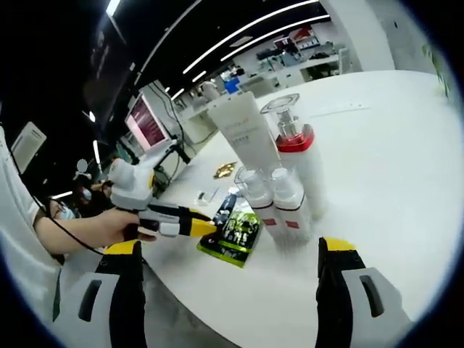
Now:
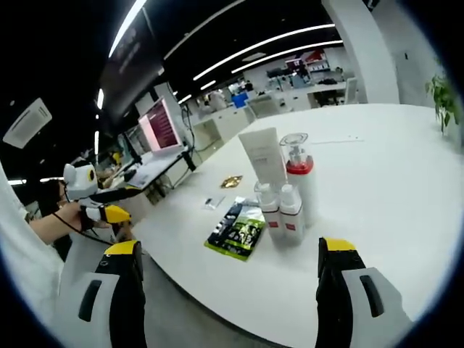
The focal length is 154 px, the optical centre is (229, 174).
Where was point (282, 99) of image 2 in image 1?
[275, 79]
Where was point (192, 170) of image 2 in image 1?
[187, 163]
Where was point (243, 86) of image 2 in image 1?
[234, 72]
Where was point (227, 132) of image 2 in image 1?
hidden
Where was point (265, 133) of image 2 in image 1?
[240, 102]
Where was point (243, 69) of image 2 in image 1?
[232, 55]
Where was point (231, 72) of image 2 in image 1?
[220, 60]
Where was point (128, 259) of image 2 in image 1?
on the gripper
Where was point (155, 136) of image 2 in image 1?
[144, 135]
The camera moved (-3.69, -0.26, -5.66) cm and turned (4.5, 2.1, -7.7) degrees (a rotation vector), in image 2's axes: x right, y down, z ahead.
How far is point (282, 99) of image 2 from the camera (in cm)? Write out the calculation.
Match in image 1: (275, 79)
Lens distortion: too large to triangulate
Depth ≈ 209.4 cm
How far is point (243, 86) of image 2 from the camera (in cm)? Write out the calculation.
Match in image 1: (234, 72)
Lens distortion: too large to triangulate
Depth ≈ 498.8 cm
